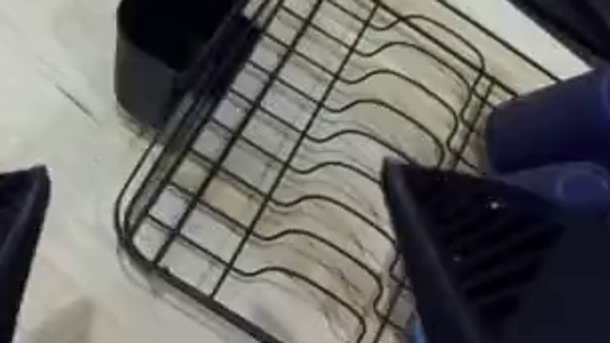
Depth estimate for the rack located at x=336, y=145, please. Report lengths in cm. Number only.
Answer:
54.8
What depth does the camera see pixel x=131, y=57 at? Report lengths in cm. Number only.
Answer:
38.5
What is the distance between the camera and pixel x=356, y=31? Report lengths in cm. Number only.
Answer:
58.0
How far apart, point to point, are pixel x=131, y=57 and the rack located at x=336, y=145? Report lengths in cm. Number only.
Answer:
20.4
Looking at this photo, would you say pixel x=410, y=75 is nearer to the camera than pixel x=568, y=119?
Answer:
No
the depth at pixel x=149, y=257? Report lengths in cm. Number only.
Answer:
47.5
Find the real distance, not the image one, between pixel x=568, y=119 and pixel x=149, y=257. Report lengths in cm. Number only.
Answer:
28.7
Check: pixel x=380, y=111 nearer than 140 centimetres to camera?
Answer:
Yes
